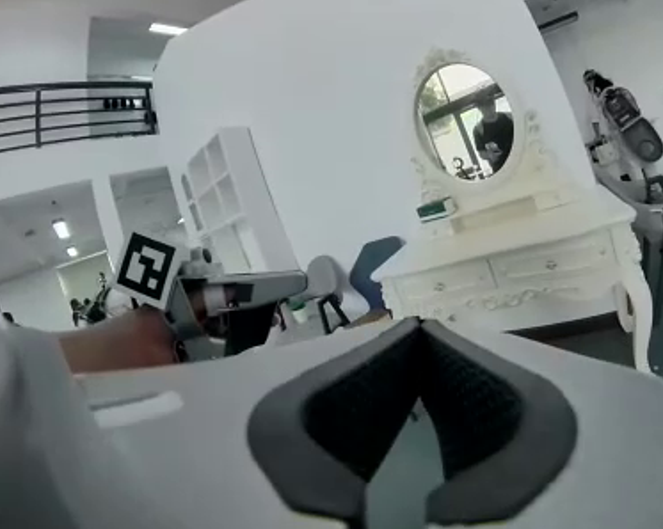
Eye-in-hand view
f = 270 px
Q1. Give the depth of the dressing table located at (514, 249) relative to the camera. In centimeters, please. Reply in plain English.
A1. The depth of the dressing table located at (514, 249) is 69.3 centimeters.

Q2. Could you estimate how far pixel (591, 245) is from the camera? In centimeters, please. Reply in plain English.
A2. The camera sees pixel (591, 245) at a depth of 53.3 centimeters.

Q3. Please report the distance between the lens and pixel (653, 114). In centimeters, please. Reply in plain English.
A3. The camera's distance to pixel (653, 114) comes out to 133.0 centimeters.

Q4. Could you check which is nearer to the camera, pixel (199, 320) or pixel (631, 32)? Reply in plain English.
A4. Of pixel (199, 320) and pixel (631, 32), the lower depth value goes to pixel (199, 320).

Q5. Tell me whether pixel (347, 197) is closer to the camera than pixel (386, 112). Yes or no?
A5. No

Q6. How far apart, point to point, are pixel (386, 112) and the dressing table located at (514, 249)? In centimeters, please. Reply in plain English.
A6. The distance separating pixel (386, 112) and the dressing table located at (514, 249) is roughly 92.2 centimeters.

